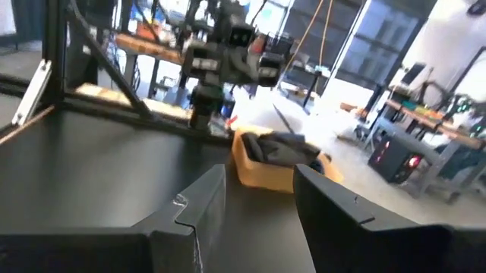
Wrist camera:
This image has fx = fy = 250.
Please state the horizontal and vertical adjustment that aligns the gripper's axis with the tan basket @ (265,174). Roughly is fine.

2 in to the right, then 9 in down

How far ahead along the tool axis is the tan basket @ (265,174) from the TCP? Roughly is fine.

About 15 in

